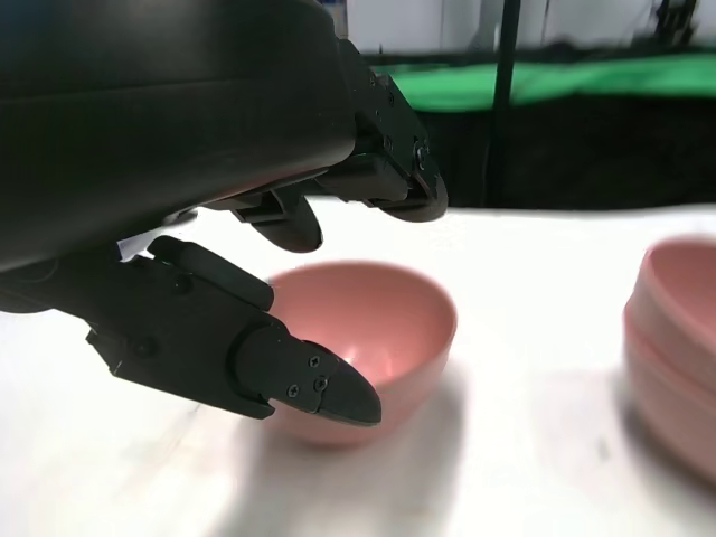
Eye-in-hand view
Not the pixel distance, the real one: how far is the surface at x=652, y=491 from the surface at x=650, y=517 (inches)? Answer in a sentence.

They're about 0.6in apart.

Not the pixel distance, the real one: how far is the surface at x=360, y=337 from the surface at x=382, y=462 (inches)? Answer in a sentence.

They're about 3.2in apart.

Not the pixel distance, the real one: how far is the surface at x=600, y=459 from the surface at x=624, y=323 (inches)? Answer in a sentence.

They're about 2.6in apart.

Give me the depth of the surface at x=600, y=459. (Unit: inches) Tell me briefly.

Looks like 8.2in.

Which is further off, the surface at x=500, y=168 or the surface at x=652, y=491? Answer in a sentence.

The more distant is the surface at x=500, y=168.

